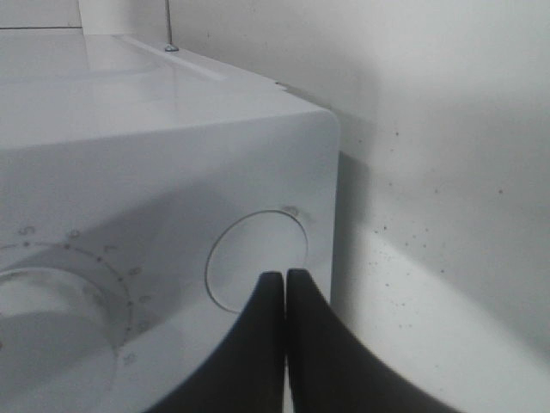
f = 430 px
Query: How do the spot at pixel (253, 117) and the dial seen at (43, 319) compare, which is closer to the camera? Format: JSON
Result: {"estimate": "dial seen at (43, 319)"}
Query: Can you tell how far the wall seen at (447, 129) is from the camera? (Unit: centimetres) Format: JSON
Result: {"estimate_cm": 11.5}
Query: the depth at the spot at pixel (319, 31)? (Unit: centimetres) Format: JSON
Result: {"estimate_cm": 16.4}
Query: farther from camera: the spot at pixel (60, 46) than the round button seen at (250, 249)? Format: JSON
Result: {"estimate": true}
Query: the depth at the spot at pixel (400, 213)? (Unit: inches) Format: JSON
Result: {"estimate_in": 5.3}
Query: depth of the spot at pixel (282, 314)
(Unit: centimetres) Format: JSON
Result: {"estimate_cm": 9.3}
